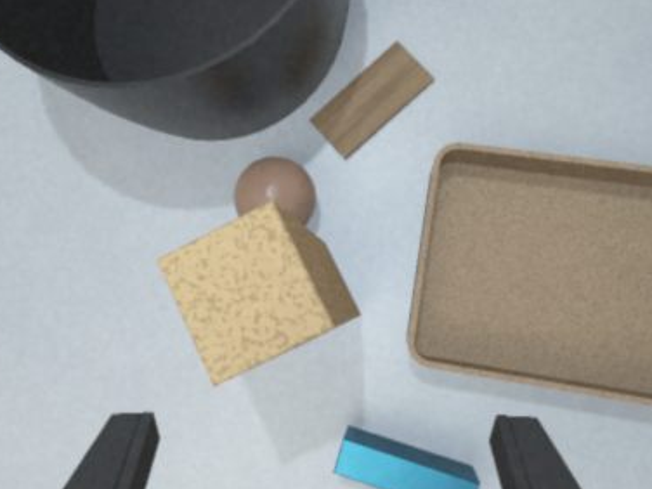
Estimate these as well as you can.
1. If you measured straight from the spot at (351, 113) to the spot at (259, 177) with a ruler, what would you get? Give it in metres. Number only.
0.071
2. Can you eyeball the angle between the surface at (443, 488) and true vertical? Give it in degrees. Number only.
90
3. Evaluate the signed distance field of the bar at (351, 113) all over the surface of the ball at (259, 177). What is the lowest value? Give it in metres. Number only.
0.024
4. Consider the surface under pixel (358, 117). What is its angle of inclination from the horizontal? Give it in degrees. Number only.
0
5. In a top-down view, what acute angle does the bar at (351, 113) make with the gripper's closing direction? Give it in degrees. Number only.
42
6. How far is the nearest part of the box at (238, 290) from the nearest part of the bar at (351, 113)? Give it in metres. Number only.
0.047
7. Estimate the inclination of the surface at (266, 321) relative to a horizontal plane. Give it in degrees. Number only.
0
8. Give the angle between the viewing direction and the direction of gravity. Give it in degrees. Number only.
9
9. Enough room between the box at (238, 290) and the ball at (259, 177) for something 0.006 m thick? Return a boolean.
true
